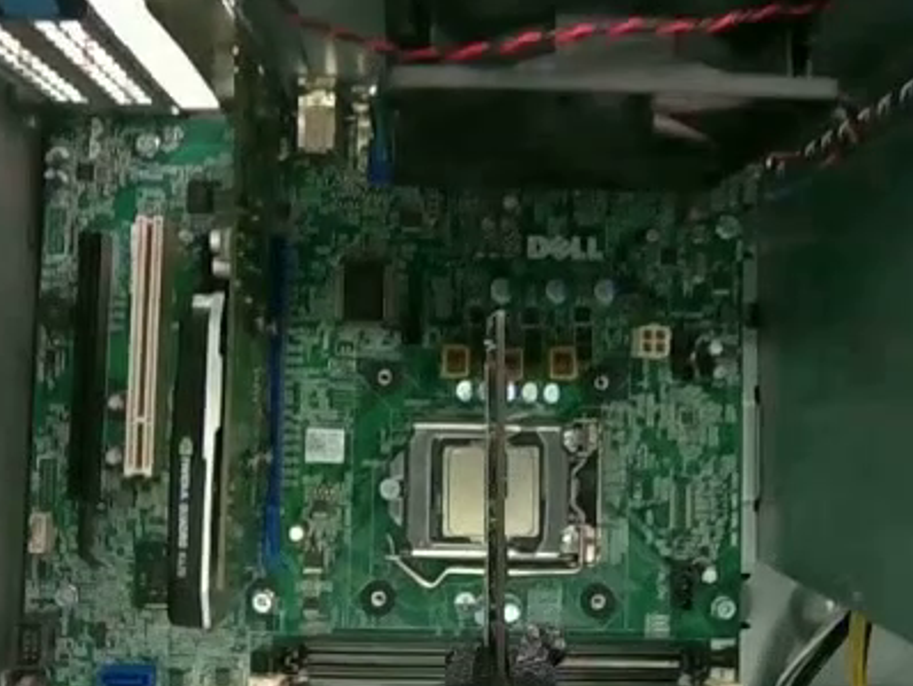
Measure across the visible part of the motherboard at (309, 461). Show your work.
Physical size ≈ 24.3 cm
Edge pixels: (33, 459), (742, 466)
Size in the image = √((742 - 33)² + (466 - 459)²) = 709 px
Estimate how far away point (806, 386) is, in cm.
28.5
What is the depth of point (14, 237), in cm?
29.9
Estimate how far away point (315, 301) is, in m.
0.31
